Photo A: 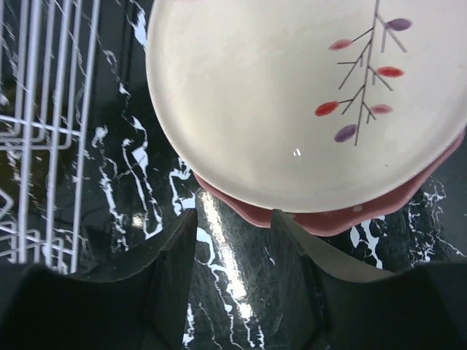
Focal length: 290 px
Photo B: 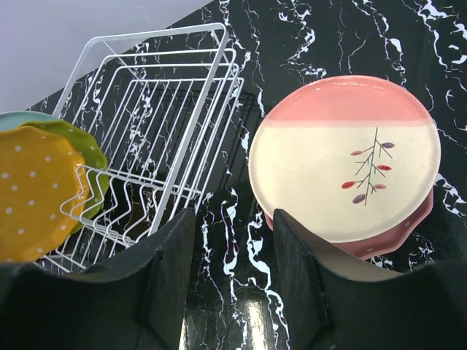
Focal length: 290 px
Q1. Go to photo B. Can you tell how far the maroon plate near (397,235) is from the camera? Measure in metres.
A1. That's 0.285 metres.

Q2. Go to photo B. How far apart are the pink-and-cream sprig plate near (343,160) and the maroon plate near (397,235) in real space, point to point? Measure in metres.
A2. Best guess: 0.096 metres.

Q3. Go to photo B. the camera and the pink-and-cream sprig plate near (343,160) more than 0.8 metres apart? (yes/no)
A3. no

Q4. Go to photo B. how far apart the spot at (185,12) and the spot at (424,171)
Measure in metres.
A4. About 0.552 metres apart.

